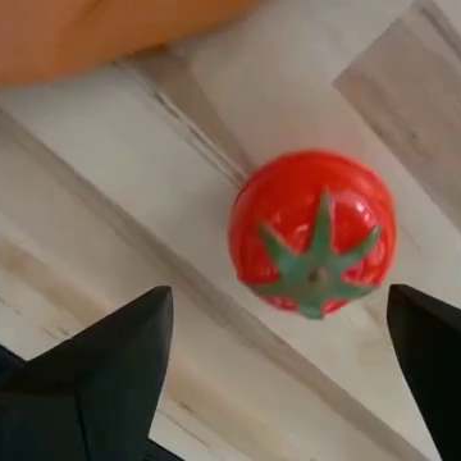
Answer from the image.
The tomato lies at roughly 0.115m from the camera.
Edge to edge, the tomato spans 0.051m.
